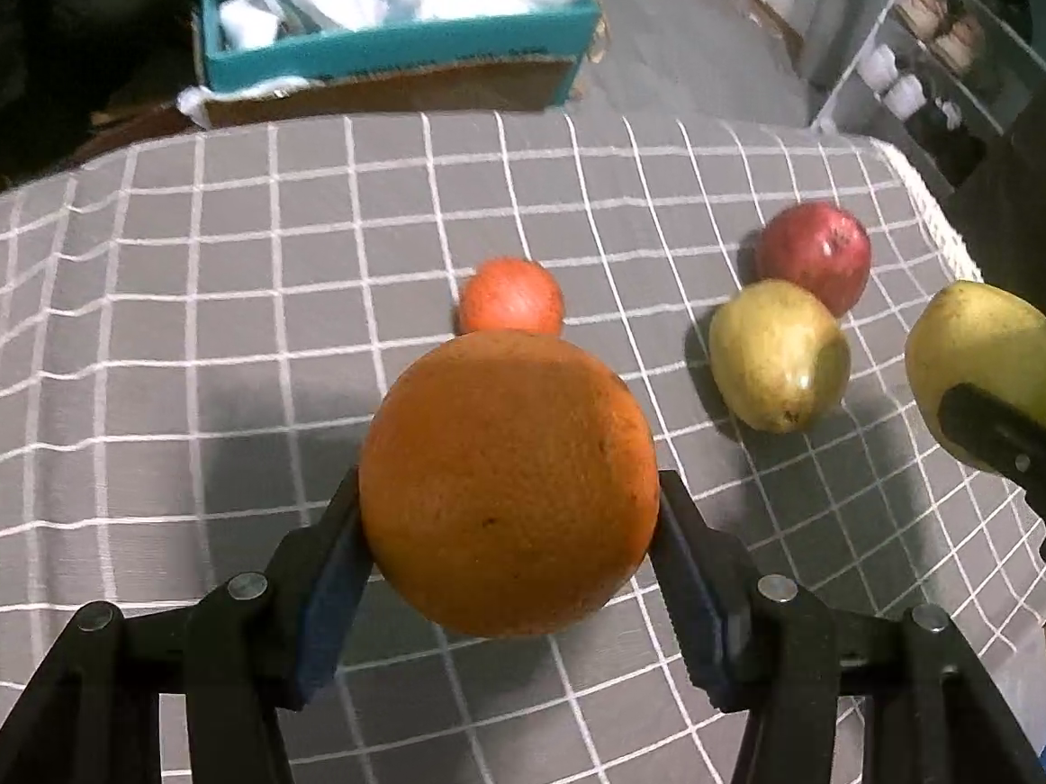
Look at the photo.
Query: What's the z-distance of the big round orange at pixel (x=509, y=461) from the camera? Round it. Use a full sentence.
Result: From the lens, the big round orange at pixel (x=509, y=461) is about 8 cm away.
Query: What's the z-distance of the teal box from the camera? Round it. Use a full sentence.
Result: From the lens, the teal box is about 44 cm away.
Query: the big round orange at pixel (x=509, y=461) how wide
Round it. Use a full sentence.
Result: Width-wise, the big round orange at pixel (x=509, y=461) comes in at 5 cm.
